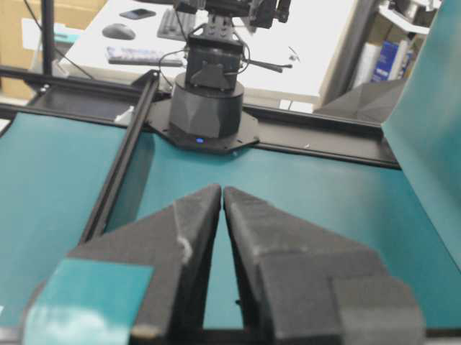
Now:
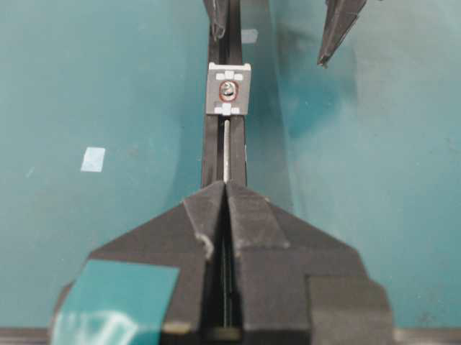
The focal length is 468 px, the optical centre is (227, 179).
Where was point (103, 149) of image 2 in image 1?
[1, 307]
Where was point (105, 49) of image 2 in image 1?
[23, 242]
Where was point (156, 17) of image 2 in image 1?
[62, 223]
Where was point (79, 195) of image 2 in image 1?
out of view
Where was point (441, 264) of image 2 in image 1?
out of view
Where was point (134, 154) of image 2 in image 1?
[18, 312]
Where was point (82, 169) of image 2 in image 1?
out of view
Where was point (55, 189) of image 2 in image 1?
out of view
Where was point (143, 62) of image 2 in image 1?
[44, 253]
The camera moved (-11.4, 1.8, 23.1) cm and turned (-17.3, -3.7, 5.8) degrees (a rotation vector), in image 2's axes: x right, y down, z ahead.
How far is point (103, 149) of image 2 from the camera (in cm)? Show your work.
In image 1: (1, 307)
Lens distortion: small
With the camera's turn undone = (1, 307) rotated by (17.3, 3.7, -5.8) degrees = (52, 180)
Shift in x = 52 - 103 = -51 px
Pixels from centre = 52 - 227 = -175 px
Depth = (focal length * move right - pixels from centre * move ahead) / shift = (468 * (-11.4) - (-175) * 23.1) / (-51) = (-5335.2 - (-4042.5)) / (-51) = -1292.7 / (-51) = 25.3 cm
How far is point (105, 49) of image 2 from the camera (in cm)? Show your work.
In image 1: (23, 242)
Lens distortion: small
With the camera's turn undone = (23, 242) rotated by (17.3, 3.7, -5.8) degrees = (58, 118)
Shift in y = 118 - 49 = 69 px
Pixels from centre = 118 - 179 = -61 px
Depth = (focal length * move down - pixels from centre * move ahead) / shift = (468 * 1.8 - (-61) * 23.1) / 69 = (842.4 - (-1409.1)) / 69 = 2251.5 / 69 = 32.6 cm
